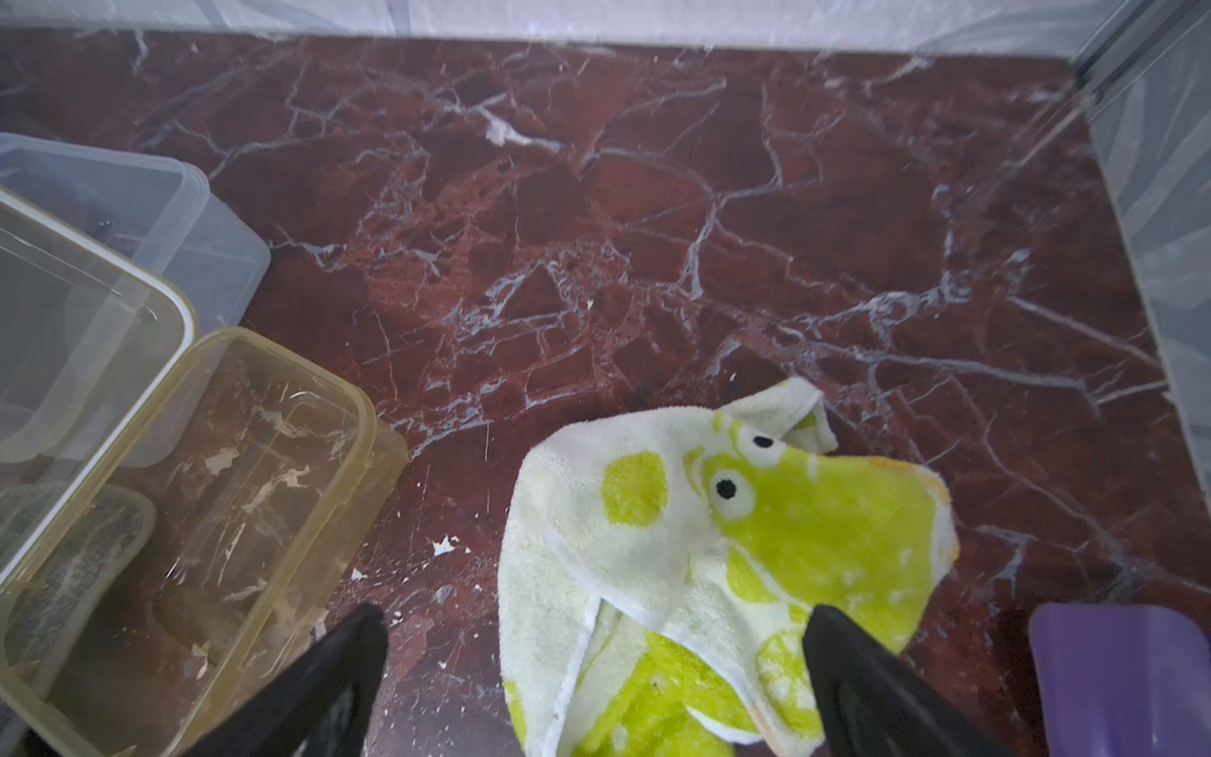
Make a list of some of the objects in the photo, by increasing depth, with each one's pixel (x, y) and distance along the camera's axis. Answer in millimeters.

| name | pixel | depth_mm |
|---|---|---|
| green and white towel | [663, 573] | 179 |
| clear plastic container | [282, 468] | 264 |
| clear plastic container | [205, 306] | 268 |

